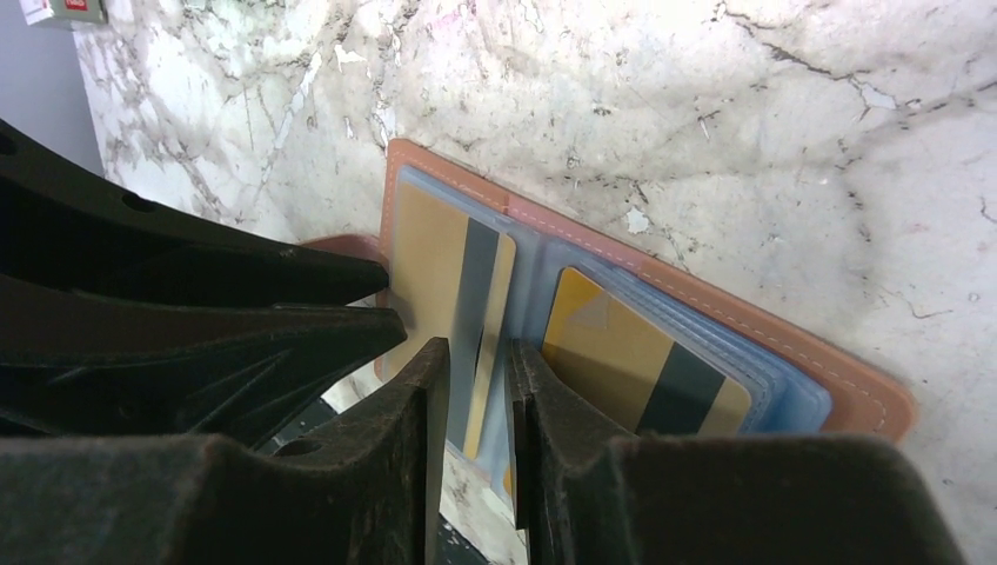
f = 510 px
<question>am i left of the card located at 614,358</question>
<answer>yes</answer>
